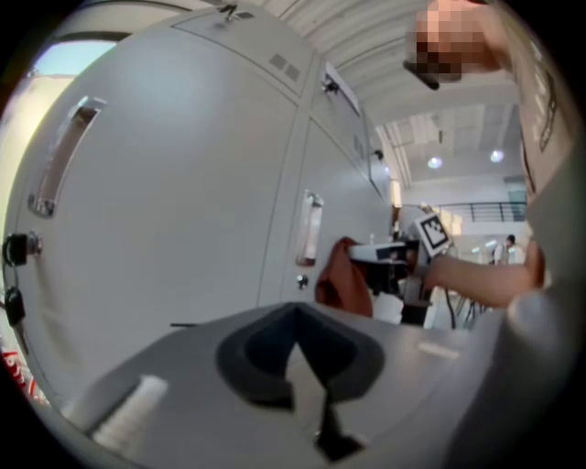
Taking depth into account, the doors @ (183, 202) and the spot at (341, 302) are 220 mm apart.
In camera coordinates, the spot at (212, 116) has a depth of 105 mm.
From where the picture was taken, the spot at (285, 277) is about 169 mm away.
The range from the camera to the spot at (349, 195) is 291 mm.
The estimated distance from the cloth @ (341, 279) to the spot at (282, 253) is 98 mm.
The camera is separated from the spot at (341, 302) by 182 mm.
